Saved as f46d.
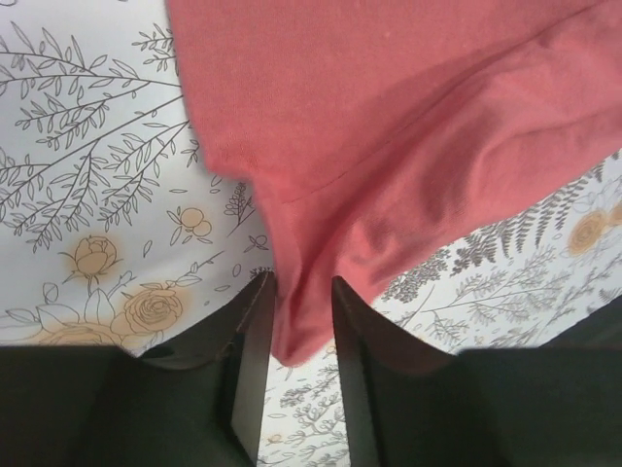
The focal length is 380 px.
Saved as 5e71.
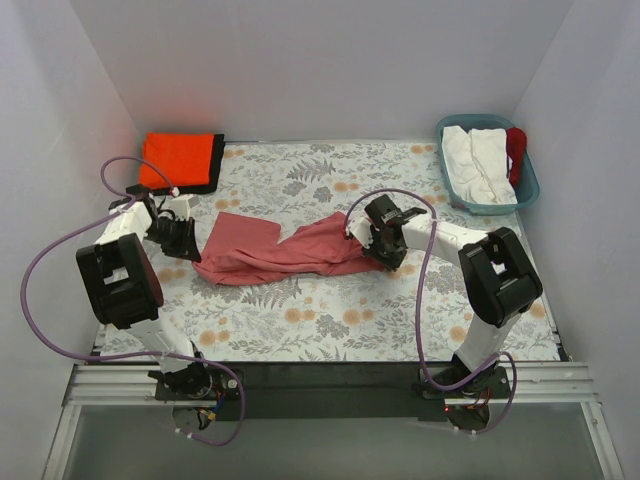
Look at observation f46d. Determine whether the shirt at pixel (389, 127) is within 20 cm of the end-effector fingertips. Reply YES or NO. YES
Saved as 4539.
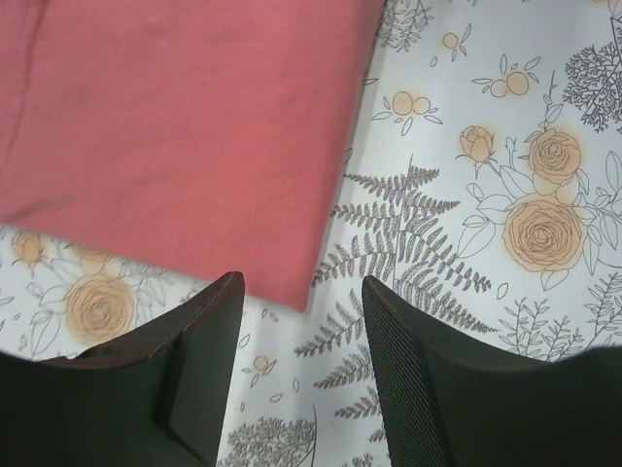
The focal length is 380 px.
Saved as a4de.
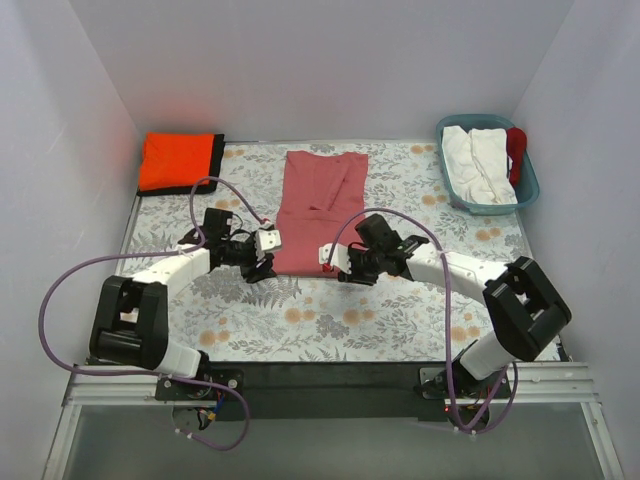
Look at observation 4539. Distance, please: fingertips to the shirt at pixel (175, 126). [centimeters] 9.8 cm
